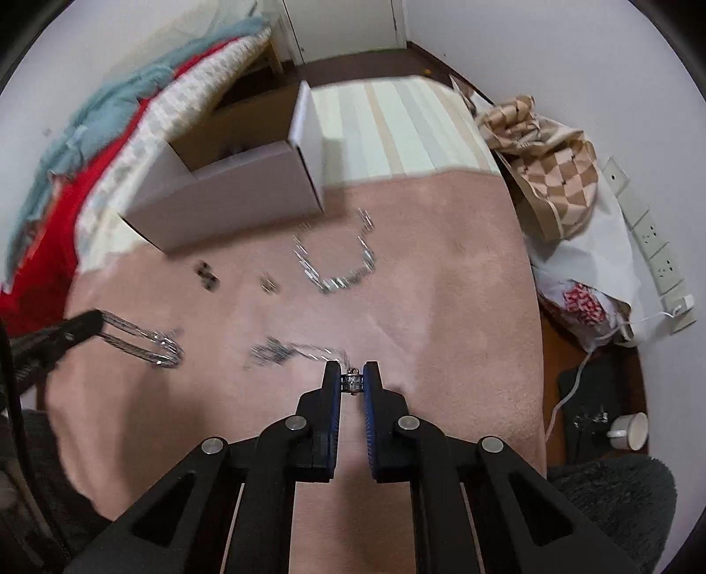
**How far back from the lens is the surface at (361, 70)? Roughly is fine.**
1.32m

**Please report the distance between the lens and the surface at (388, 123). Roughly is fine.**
0.26m

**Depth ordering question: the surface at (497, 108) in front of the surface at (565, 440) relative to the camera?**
nope

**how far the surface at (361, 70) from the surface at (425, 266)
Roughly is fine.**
1.87m

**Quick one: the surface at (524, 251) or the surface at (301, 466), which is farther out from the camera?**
the surface at (524, 251)

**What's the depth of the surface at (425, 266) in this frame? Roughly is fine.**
0.18m

